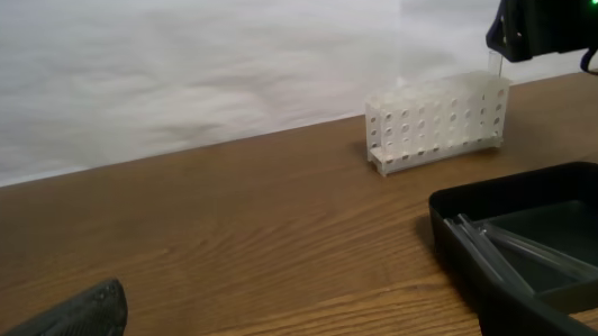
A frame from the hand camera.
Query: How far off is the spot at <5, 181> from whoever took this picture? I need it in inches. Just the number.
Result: 23.9
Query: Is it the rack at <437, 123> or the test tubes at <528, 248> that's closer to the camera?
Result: test tubes
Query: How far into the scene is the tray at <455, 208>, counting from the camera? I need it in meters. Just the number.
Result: 0.361
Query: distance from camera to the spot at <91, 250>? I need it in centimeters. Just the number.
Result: 42.2
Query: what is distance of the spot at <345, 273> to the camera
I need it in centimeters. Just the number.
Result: 33.8
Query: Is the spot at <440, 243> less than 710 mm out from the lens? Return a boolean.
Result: true
